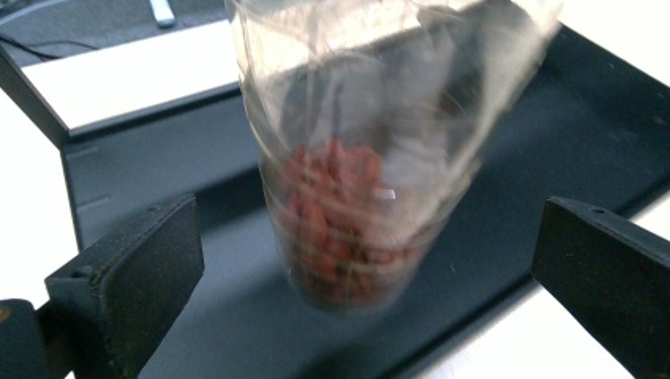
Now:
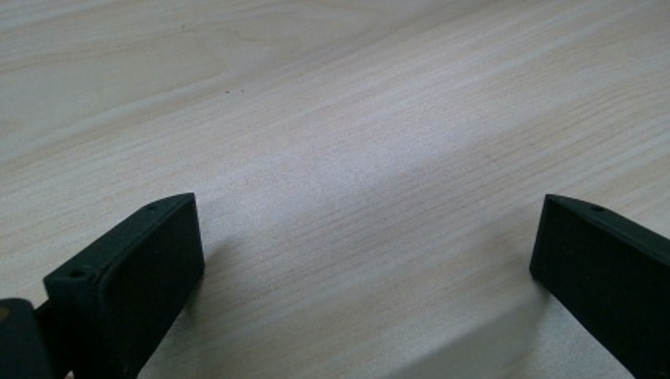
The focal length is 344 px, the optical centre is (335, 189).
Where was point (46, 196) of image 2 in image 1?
out of view
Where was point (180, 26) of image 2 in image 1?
out of view
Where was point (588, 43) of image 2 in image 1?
out of view
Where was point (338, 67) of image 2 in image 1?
out of view
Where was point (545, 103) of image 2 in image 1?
out of view
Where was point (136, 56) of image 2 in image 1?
out of view
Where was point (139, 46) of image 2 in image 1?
out of view
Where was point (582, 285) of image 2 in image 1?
on the gripper
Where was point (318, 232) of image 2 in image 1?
out of view
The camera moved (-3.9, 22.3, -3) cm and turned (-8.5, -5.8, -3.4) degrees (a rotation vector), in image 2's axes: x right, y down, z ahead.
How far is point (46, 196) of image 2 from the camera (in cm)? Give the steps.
In image 1: out of view, so can't triangulate
Estimated depth ≈ 11.3 cm
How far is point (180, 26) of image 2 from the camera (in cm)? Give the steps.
In image 1: out of view, so can't triangulate
Estimated depth ≈ 14.5 cm
